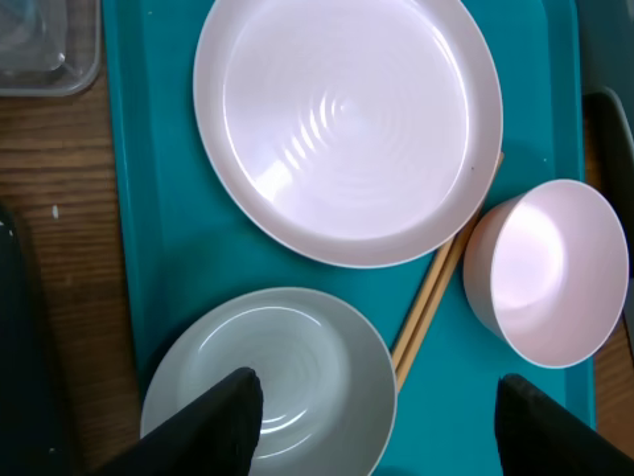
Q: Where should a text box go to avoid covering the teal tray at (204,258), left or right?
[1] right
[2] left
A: [1] right
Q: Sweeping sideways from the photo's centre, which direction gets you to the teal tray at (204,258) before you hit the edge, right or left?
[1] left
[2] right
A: [1] left
